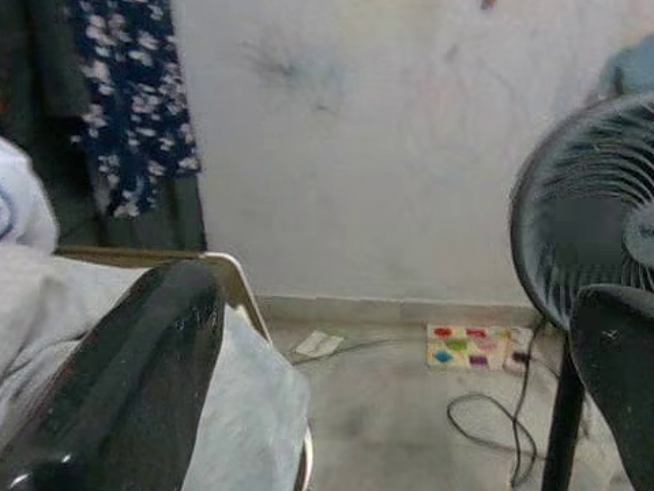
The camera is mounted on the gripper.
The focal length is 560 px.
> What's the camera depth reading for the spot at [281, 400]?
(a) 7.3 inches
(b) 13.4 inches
b
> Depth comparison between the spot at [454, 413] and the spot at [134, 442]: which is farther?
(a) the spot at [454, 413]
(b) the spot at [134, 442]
a
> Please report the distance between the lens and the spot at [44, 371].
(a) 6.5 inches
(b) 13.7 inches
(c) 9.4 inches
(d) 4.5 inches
c
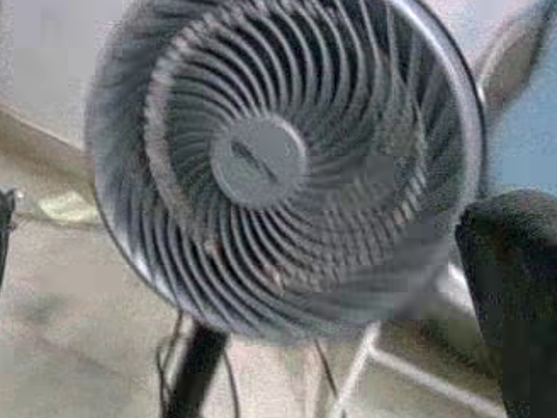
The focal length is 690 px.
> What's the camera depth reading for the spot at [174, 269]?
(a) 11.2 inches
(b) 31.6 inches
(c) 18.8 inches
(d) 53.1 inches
c
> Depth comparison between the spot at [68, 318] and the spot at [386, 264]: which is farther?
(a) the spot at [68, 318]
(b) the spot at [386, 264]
a
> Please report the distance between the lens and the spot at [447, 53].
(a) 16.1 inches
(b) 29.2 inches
a
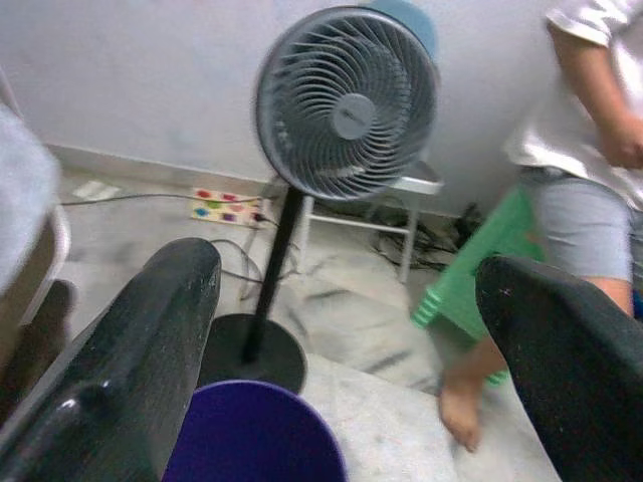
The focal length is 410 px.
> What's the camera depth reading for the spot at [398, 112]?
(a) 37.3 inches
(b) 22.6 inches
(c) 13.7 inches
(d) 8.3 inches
b
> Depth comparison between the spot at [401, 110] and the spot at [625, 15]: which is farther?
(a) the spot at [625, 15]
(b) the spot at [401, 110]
a
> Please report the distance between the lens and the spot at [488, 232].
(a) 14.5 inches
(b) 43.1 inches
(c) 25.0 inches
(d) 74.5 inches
b
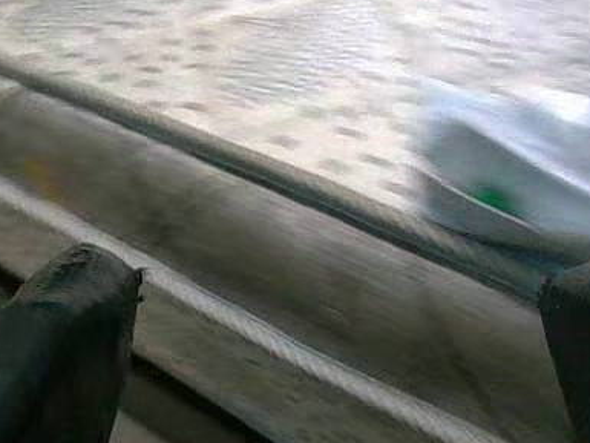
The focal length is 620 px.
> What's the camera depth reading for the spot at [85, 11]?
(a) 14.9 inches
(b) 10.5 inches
a
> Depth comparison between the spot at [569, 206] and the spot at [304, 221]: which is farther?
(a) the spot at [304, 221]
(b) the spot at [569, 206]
a
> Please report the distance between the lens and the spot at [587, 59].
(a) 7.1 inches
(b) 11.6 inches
b
